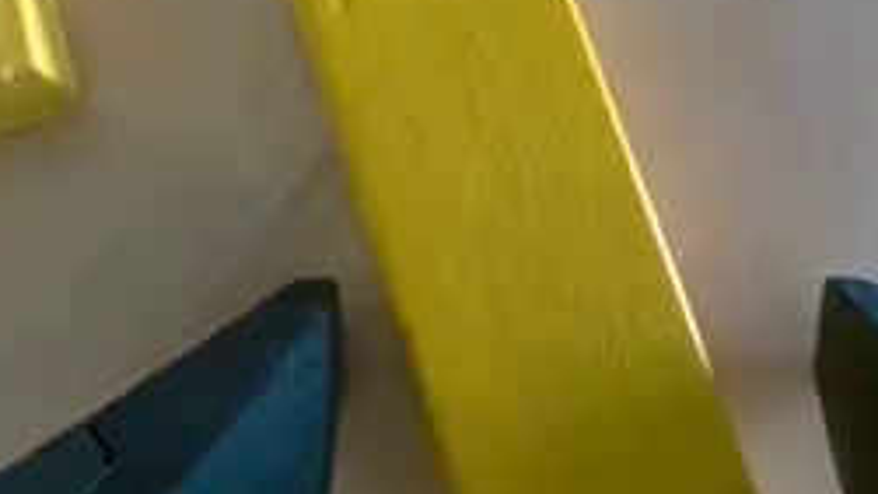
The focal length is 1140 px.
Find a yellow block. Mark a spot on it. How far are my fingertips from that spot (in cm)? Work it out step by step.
Where the fingertips would meet: pixel (595, 330), depth ≈ 10.9 cm
Yellow block: pixel (515, 380), depth ≈ 9.4 cm
Forward = object depth - fingertip depth = 9.4 - 10.9 = -1.5 cm
Right of the fingertips ≈ -0.8 cm
Down from the fingertips ≈ 0.2 cm
Straight-line distance = √(forward² + right² + down²) = √((-1.5)² + (-0.8)² + 0.2²) = 1.7 cm
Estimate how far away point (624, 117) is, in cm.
11.0
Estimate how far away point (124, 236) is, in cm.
10.6
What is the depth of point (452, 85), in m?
0.100
